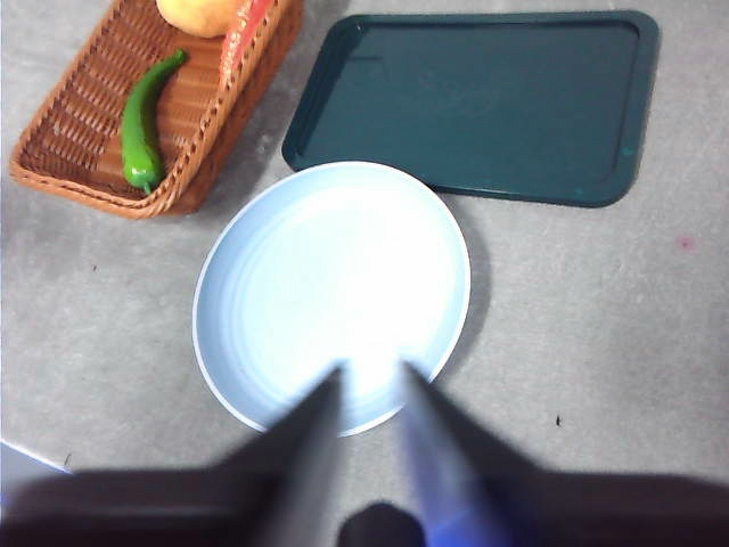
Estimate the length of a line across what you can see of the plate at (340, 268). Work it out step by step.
Real span ≈ 19.6 cm
Edge pixels: (195, 289), (467, 304)
Apparent span = √((467 − 195)² + (304 − 289)²) = 272 px
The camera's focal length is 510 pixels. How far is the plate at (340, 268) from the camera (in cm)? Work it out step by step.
Depth = focal length × real span / apparent span = 510 × 19.6 / 272 = 36.8 cm
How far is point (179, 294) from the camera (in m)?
0.410
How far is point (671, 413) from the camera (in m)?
0.281
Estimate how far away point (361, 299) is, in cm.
36.2
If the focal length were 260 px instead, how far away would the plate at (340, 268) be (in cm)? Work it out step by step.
Depth = focal length × real span / apparent span = 260 × 19.6 / 272 = 18.7 cm
